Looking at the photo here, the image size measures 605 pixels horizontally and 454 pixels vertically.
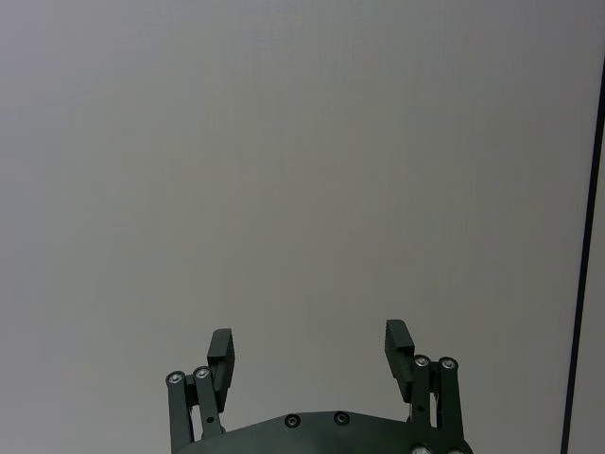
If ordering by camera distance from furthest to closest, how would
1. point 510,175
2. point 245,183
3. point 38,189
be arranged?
point 38,189 → point 245,183 → point 510,175

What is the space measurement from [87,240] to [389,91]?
0.259m

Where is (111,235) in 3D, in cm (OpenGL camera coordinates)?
(-15.1, -0.6, -29.7)

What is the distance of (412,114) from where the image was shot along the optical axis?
22.5 cm

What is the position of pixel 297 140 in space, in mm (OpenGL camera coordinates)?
(-2, 57, -244)

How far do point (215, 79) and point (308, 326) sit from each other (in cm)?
18.7

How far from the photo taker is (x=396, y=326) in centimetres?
16.1

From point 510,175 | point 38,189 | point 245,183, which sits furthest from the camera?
point 38,189

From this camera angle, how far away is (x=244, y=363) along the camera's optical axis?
0.305 meters

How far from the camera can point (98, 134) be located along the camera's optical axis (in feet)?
0.897

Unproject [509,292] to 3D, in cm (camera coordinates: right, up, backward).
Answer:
(13.7, -4.3, -24.2)

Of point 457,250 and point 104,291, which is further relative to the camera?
point 104,291

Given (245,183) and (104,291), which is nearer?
(245,183)

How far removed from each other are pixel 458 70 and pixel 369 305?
6.34 inches

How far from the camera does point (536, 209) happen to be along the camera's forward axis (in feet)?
0.736

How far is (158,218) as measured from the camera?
28.3 centimetres

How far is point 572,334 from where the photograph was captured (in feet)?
0.790

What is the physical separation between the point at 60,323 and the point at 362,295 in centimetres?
27.5

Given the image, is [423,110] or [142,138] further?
[142,138]

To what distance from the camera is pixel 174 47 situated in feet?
0.805

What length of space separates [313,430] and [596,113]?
0.752 ft

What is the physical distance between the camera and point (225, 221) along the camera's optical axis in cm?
27.2

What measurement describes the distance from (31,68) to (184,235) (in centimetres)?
16.4
